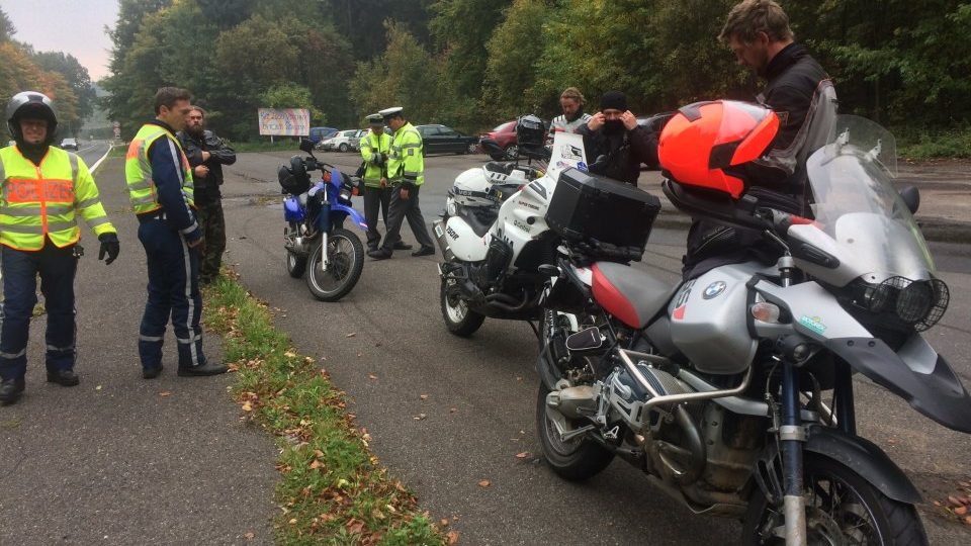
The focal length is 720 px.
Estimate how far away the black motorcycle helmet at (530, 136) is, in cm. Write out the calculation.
Endpoints: (530, 114), (530, 153)
Actual span ≈ 28.2 cm
Span in pixels = 153 - 114 = 39 px
Distance = focal length × actual span / span in pixels = 720 × 28.2 / 39 = 520.6 cm
